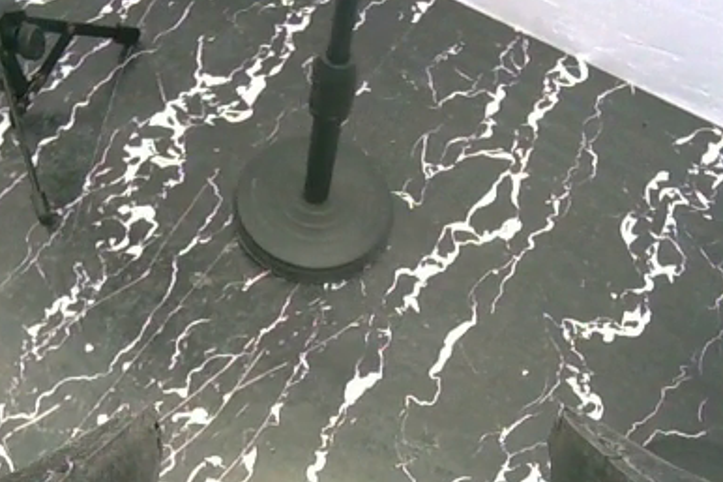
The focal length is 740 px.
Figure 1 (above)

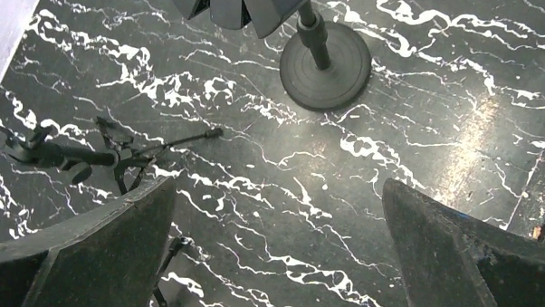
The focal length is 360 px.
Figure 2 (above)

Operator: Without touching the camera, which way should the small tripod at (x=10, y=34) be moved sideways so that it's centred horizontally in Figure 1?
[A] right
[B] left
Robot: A
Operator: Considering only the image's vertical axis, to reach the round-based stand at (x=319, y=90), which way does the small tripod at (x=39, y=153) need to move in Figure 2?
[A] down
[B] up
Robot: B
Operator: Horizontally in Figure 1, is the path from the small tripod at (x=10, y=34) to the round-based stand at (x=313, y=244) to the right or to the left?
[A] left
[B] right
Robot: B
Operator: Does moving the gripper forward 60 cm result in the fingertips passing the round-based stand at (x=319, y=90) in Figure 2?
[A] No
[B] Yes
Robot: B
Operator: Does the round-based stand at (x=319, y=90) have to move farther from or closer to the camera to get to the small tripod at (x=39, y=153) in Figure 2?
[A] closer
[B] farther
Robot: A
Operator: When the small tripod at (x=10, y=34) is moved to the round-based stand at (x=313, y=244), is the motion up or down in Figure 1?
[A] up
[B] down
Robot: B
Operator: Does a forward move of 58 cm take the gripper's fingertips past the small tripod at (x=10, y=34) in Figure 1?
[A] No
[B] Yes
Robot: B
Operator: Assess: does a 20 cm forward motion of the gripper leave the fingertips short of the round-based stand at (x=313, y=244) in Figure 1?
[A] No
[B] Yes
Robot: B
